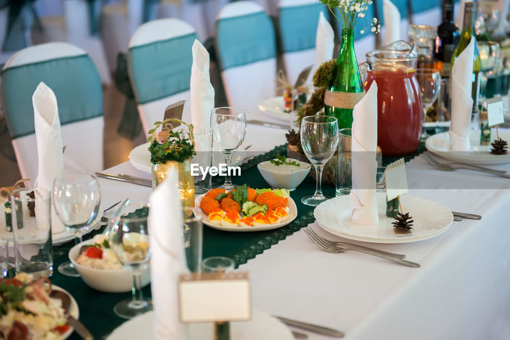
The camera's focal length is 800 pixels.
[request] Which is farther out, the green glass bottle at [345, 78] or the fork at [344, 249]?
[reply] the green glass bottle
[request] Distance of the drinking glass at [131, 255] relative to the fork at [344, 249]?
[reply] about 40.3 cm
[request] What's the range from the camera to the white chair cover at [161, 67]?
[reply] about 242.7 cm
